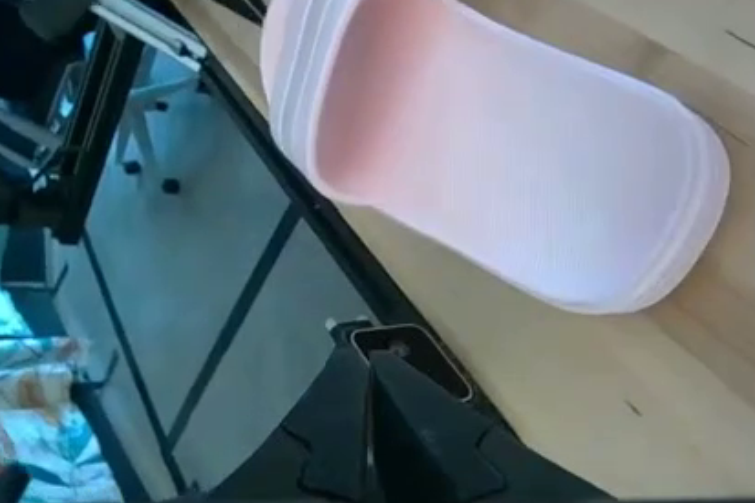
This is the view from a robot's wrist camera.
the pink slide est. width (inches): 3
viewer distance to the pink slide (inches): 9
